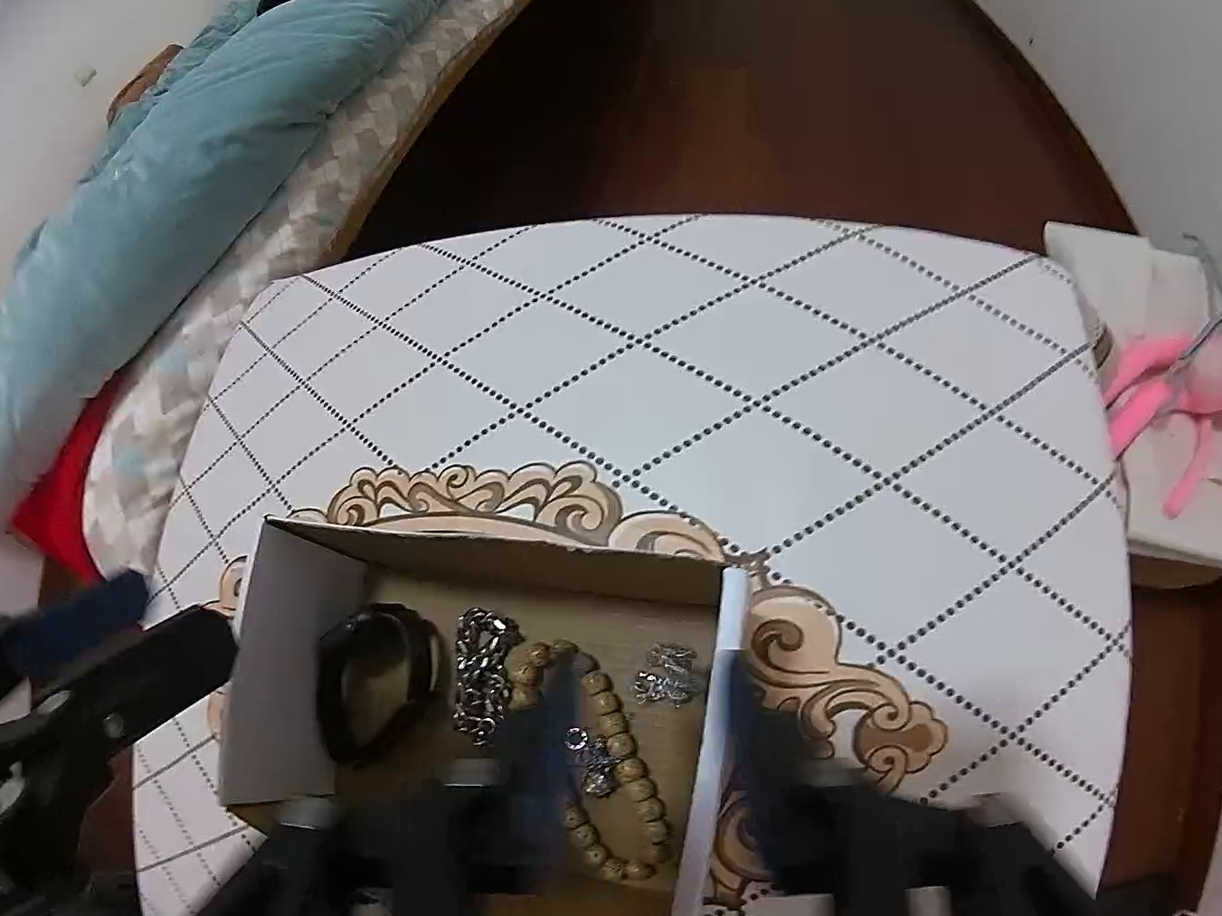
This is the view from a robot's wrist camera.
(1) Is the tiny charm at (670, 678) more than 1 cm wide, edge to edge?
Solution: Yes
